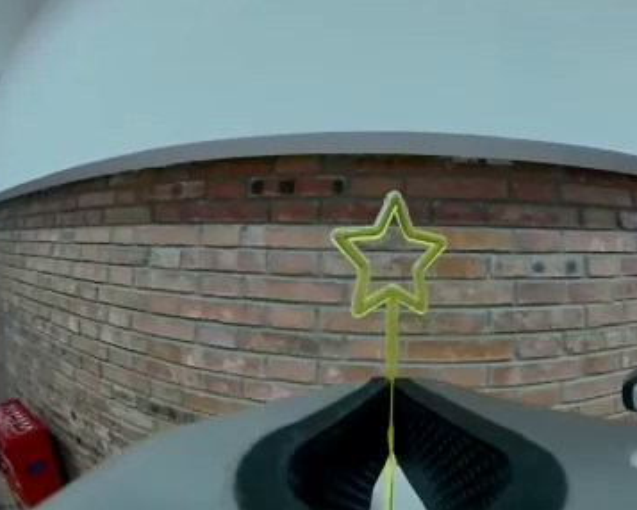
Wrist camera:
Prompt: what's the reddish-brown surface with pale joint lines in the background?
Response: a brick wall

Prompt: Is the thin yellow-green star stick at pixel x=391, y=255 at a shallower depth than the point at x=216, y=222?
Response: yes

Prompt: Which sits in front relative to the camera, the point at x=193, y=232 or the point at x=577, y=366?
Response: the point at x=577, y=366

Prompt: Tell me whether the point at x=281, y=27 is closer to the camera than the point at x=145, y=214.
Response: yes

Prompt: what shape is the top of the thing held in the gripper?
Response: a hollow five-pointed star

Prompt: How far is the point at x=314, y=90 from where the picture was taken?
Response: 46.0 centimeters

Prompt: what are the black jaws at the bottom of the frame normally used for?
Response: They're used to grip and hold objects.

